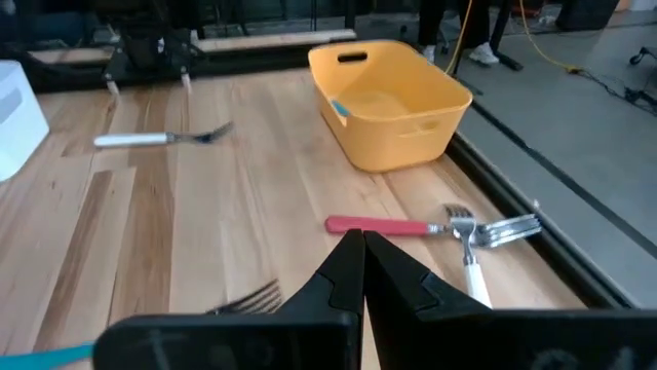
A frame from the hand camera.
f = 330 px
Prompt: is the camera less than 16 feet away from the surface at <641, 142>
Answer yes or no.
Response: yes

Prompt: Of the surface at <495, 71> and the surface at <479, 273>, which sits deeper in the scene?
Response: the surface at <495, 71>

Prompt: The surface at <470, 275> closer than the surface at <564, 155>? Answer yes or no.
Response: yes

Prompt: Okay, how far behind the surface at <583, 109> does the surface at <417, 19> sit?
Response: 3.6 feet

